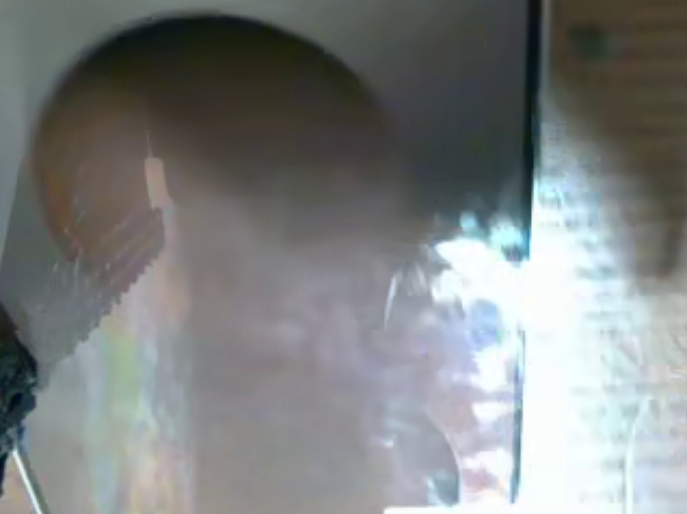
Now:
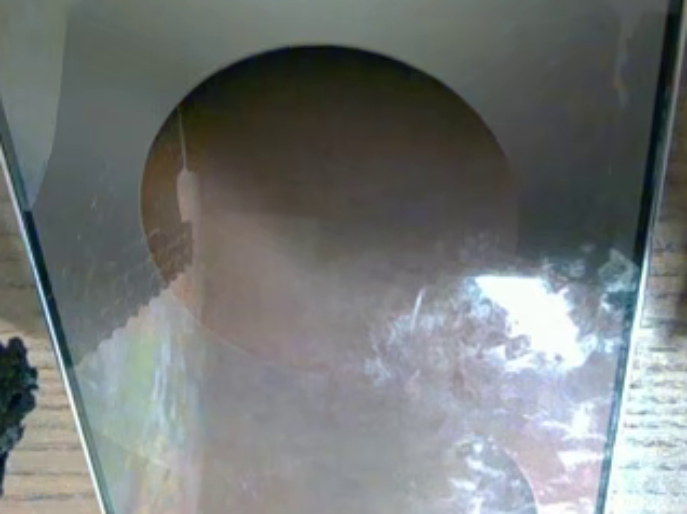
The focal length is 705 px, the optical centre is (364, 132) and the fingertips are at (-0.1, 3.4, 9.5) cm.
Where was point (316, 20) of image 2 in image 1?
out of view
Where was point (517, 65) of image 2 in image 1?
[395, 28]
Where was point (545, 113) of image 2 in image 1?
[428, 75]
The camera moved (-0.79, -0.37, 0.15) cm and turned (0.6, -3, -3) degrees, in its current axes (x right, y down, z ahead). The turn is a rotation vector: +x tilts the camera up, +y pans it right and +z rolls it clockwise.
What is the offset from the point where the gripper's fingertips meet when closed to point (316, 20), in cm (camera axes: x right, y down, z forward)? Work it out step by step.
Match in image 1: out of view, so can't triangulate
Estimated depth ≈ 7.9 cm
Right of the camera = (x − centre x) × depth ÷ focal length = (316 − 364) × 7.9 ÷ 705 = -0.5 cm
Down from the camera = (y − centre y) × depth ÷ focal length = (20 − 132) × 7.9 ÷ 705 = -1.3 cm
Offset = (right, down, depth) − fingertips = (-0.5, -1.3, 7.9) − (-0.1, 3.4, 9.5) = (-0.4, -4.7, -1.6) cm
Is that point where the fingertips would close? no
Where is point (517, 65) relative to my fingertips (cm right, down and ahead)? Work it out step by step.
Match in image 1: (395, 28)
Lens distortion: small
Corrected for the turn = (395, 28) rotated by (-0.6, 3, 3) degrees = (437, 38)
Disparity in x = 437 − 517 = -80 px
Pixels from centre = 437 − 364 = 73 px
Depth = (focal length × move right − pixels from centre × move ahead) ÷ disparity = (705 × (-0.79) − 73 × 0.15) ÷ (-80) = (-556.95 − 10.95) ÷ (-80) = -567.9 ÷ (-80) = 7.1 cm
Right of the camera = (x − centre x) × depth ÷ focal length = (517 − 364) × 7.1 ÷ 705 = 1.5 cm
Down from the camera = (y − centre y) × depth ÷ focal length = (65 − 132) × 7.1 ÷ 705 = -0.7 cm
Offset = (right, down, depth) − fingertips = (1.5, -0.7, 7.1) − (-0.1, 3.4, 9.5) = (1.6, -4.1, -2.4) cm
Is that point where the fingertips would close? no
